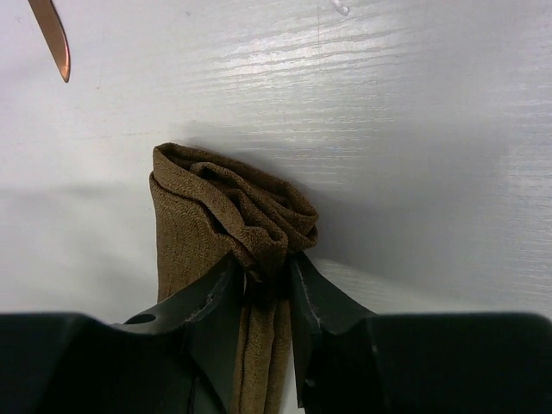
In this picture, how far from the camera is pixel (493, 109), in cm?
10.2
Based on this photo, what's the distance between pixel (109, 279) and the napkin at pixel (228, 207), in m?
0.153
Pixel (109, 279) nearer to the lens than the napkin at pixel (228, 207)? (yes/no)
no
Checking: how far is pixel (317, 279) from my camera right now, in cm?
10.2
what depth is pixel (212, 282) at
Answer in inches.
4.0
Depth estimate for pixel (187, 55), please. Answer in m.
0.140
